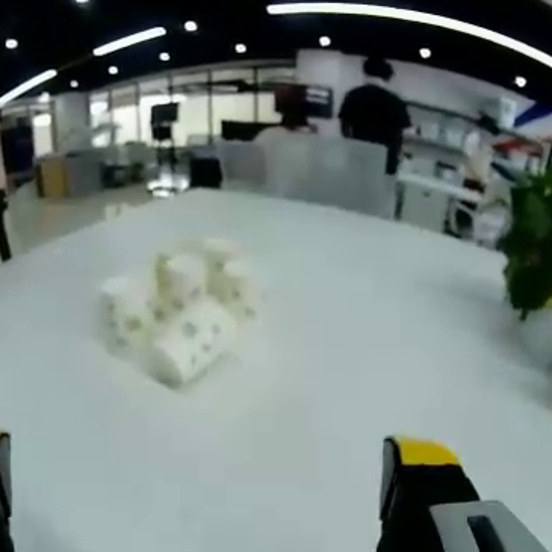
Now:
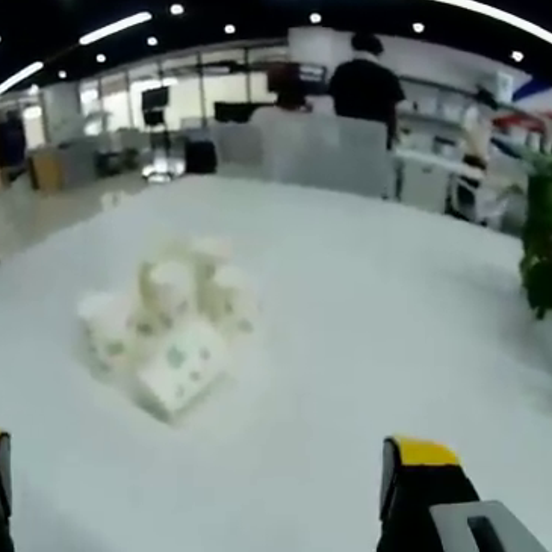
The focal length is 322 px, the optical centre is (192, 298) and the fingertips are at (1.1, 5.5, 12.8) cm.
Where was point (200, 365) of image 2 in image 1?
[211, 338]
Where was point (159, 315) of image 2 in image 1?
[172, 301]
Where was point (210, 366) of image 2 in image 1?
[220, 341]
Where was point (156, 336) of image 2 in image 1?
[168, 319]
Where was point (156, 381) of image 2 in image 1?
[172, 349]
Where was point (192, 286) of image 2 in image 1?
[204, 276]
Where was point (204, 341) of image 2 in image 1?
[216, 318]
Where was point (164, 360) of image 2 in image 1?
[179, 332]
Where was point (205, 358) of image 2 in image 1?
[216, 333]
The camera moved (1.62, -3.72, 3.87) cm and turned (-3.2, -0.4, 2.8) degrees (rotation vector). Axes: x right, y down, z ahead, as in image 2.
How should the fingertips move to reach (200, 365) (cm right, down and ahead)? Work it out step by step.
Match in image 1: (211, 338)
Lens distortion: small
Without the rotation = (211, 338) rotated by (3.2, 0.4, -2.8) degrees = (215, 319)
Disparity in y = 319 - 365 = -46 px
Pixels from centre = 319 - 298 = 21 px
Depth = (focal length * move down - pixels from centre * move ahead) / disparity = (322 * (-3.72) - 21 * 3.87) / (-46) = (-1197.84 - 81.27) / (-46) = -1279.11 / (-46) = 27.8 cm
Right of the camera = (x - centre x) * depth / focal length = (200 - 192) * 27.8 / 322 = 0.7 cm
Down from the camera = (y - centre y) * depth / focal length = (365 - 298) * 27.8 / 322 = 5.8 cm
From the fingertips = (right, down, depth) - fingertips = (0.7, 5.8, 27.8) - (1.1, 5.5, 12.8) = (-0.4, 0.3, 15.0) cm
Would the fingertips close on that exact spot? no
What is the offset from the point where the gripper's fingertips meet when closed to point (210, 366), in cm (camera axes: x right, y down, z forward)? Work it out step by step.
Match in image 1: (220, 341)
Lens distortion: small
Without the rotation = (220, 341) rotated by (3.2, 0.4, -2.8) degrees = (224, 321)
Disparity in y = 321 - 366 = -45 px
Pixels from centre = 321 - 298 = 23 px
Depth = (focal length * move down - pixels from centre * move ahead) / disparity = (322 * (-3.72) - 23 * 3.87) / (-45) = (-1197.84 - 89.01) / (-45) = -1286.85 / (-45) = 28.6 cm
Right of the camera ≈ 1.7 cm
Down from the camera ≈ 6.2 cm
From the fingertips = (right, down, depth) - fingertips = (1.7, 6.2, 28.6) - (1.1, 5.5, 12.8) = (0.6, 0.7, 15.8) cm
Would the fingertips close on that exact spot? no
